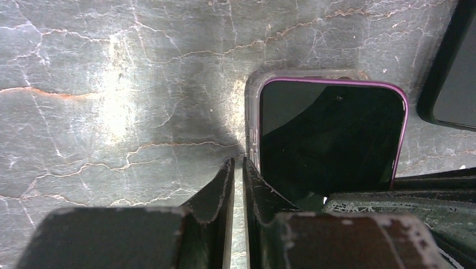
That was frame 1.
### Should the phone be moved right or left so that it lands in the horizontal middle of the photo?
Left

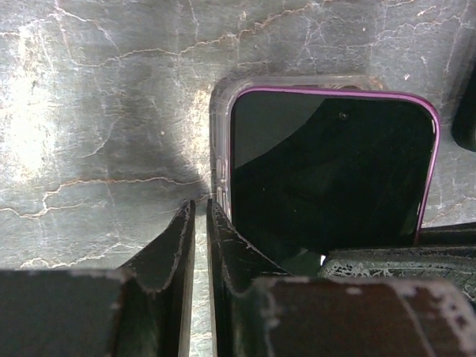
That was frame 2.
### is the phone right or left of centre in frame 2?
Right

